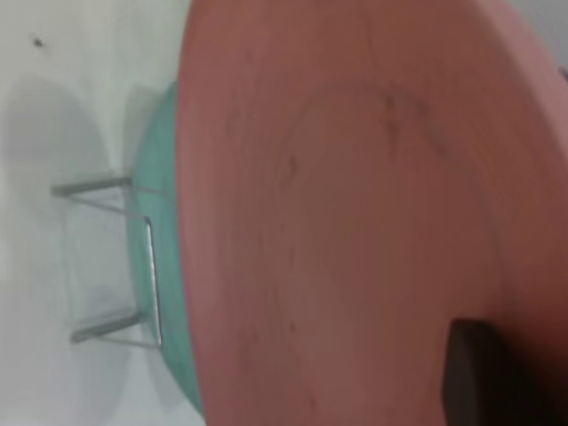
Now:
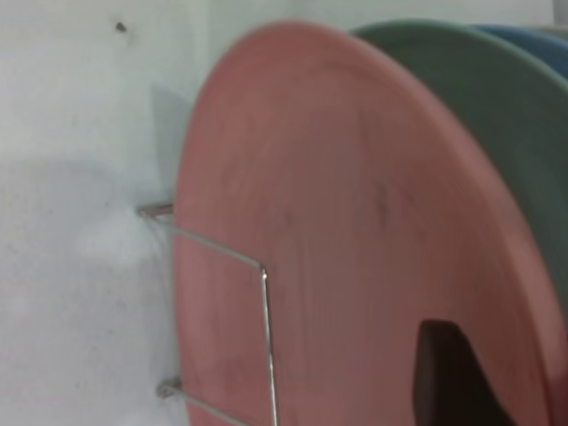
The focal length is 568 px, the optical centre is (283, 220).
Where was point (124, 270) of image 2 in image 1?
[42, 239]
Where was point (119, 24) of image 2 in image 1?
[36, 40]
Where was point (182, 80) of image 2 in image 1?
[91, 85]
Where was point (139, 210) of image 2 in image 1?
[56, 190]
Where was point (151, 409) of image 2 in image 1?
[66, 354]
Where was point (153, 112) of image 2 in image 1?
[66, 111]
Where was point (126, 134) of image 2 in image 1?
[43, 128]
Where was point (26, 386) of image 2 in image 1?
out of view
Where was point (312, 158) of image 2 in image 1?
[183, 142]
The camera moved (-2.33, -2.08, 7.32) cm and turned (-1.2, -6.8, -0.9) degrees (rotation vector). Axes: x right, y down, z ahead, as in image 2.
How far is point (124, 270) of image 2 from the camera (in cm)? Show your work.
Match in image 1: (42, 239)
Lens distortion: small
With the camera's turn undone = (42, 239) rotated by (1.2, 6.8, 0.9) degrees = (118, 223)
Parallax in y = 223 − 270 = -47 px
Pixels from centre = 223 − 220 = 3 px
Depth = (focal length × move down − pixels from centre × move ahead) ÷ parallax = (568 × (-2.08) − 3 × 7.32) ÷ (-47) = (-1181.44 − 21.96) ÷ (-47) = -1203.4 ÷ (-47) = 25.6 cm
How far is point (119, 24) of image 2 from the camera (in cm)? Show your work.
Match in image 1: (36, 40)
Lens distortion: small
With the camera's turn undone = (36, 40) rotated by (1.2, 6.8, 0.9) degrees = (114, 32)
Parallax in y = 32 − 24 = 8 px, too small to triangulate
Depth ≈ 25.8 cm
